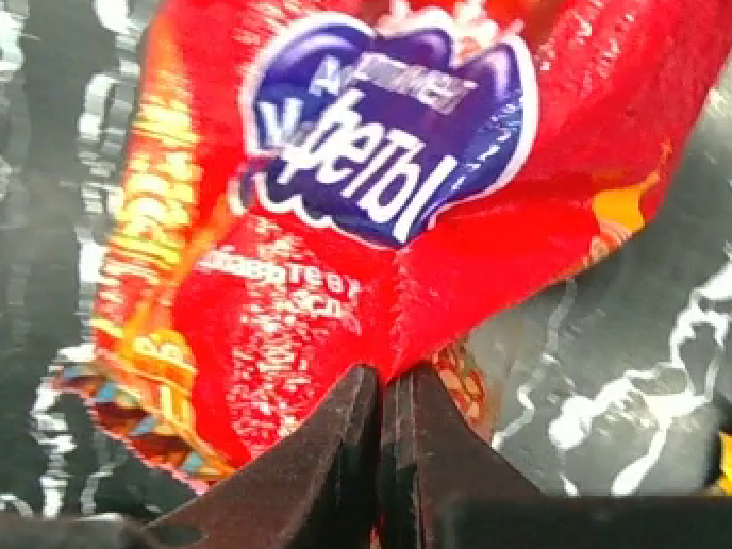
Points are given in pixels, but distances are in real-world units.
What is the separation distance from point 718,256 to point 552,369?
6.7cm

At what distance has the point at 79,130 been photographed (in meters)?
0.328

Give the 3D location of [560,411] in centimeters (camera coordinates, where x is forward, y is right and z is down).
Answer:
(28.8, 6.8, 4.8)

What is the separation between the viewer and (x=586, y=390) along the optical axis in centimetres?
28.4

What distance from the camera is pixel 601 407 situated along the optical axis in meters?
0.283

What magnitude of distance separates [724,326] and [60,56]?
10.23 inches

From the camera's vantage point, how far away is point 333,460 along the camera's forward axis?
96mm

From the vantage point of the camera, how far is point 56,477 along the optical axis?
14.17 inches

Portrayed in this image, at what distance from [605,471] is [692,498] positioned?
0.270 m

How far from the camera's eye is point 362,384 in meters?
0.130

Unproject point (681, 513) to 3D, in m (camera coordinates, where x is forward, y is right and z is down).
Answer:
(0.032, 0.013, 0.010)

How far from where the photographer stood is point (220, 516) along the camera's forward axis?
0.258 ft

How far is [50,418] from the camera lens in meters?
0.355

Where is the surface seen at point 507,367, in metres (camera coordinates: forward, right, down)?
(0.291, 0.050, 0.033)

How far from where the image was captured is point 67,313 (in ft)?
1.128
